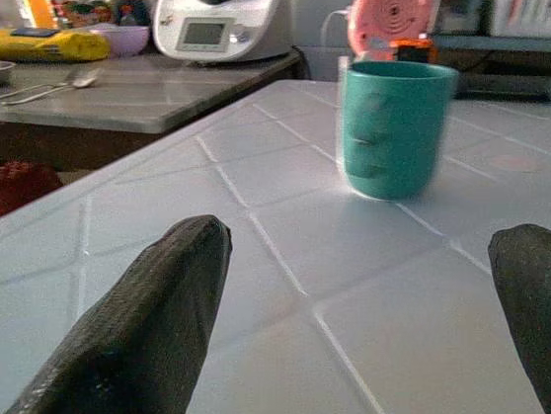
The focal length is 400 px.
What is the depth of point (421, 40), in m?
0.63
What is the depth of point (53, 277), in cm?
22.4
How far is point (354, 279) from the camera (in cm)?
22.8
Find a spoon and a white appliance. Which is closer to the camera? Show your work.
Spoon: at (80, 79), depth ~ 71.3 cm
White appliance: at (204, 23), depth ~ 87.3 cm
Compare the depths: 71.3 < 87.3
Answer: spoon
